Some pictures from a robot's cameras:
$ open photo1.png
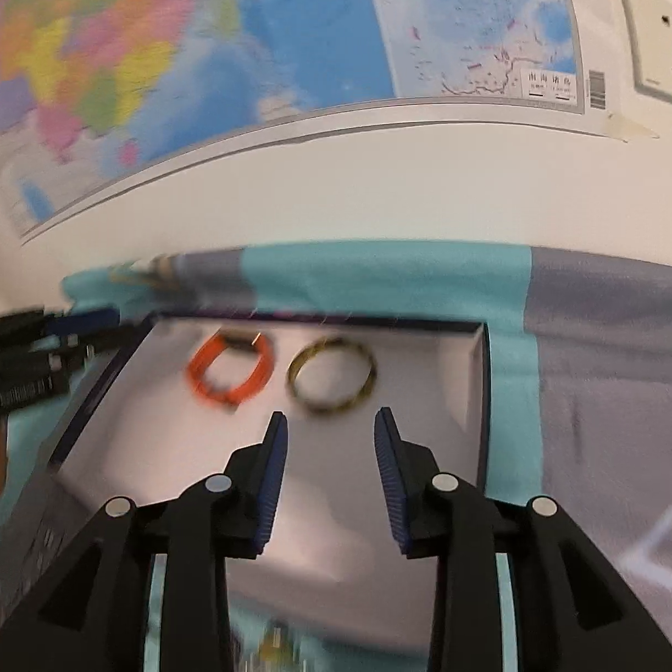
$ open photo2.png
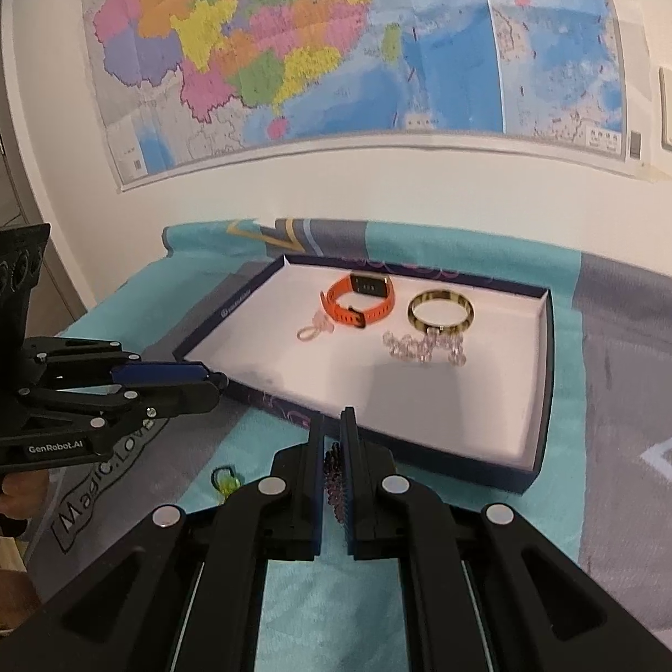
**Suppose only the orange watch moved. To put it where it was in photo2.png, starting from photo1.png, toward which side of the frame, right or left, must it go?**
right

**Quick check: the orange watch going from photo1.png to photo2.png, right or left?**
right

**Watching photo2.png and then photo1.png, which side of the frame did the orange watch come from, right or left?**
right

